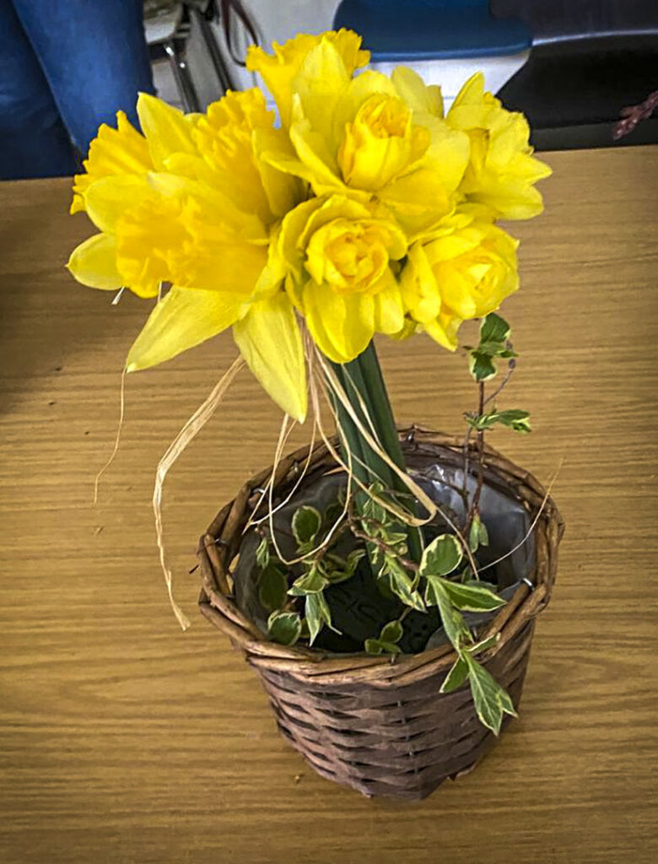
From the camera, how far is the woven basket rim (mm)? Approximately 619 millimeters.
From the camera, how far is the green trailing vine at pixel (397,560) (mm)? Approximately 651 millimeters.
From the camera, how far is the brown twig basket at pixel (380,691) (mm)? Approximately 637 millimeters.
